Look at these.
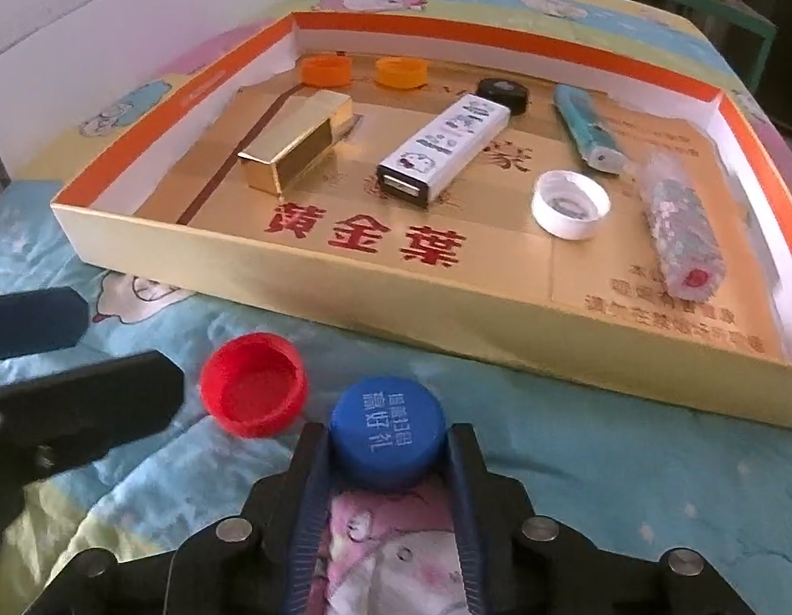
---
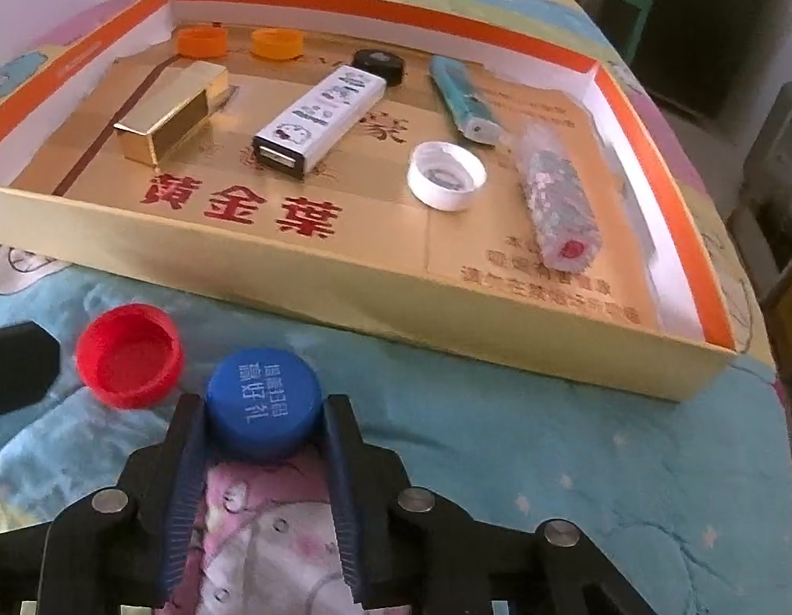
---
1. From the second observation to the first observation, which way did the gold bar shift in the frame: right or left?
Right.
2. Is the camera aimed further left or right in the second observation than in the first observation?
Right.
